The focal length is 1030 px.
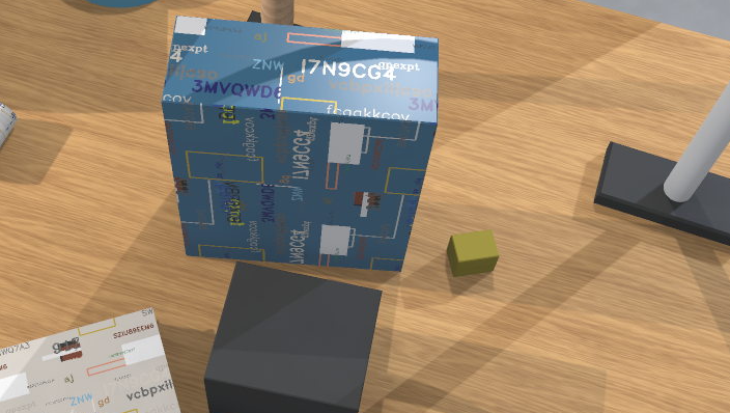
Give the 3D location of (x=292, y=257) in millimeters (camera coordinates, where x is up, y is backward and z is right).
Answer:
(-36, -724, -50)

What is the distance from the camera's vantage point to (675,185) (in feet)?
2.47

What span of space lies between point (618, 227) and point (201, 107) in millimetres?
349

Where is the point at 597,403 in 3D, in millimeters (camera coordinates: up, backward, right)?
(-133, -699, 157)

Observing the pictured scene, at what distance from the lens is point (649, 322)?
2.401 ft

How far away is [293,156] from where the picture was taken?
60.8cm

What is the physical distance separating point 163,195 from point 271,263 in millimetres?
95

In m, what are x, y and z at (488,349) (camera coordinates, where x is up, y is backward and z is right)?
(-0.098, -0.712, 0.085)

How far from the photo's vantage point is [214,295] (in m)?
0.72

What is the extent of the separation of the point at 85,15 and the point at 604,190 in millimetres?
428

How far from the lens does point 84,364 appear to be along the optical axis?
66.4 centimetres

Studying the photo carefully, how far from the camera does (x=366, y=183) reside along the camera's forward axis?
0.63 metres

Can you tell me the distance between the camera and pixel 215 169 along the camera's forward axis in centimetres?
62.5

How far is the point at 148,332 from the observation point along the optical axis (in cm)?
67.8

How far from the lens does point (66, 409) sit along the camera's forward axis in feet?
2.13

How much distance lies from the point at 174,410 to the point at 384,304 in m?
0.16

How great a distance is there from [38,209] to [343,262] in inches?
8.69
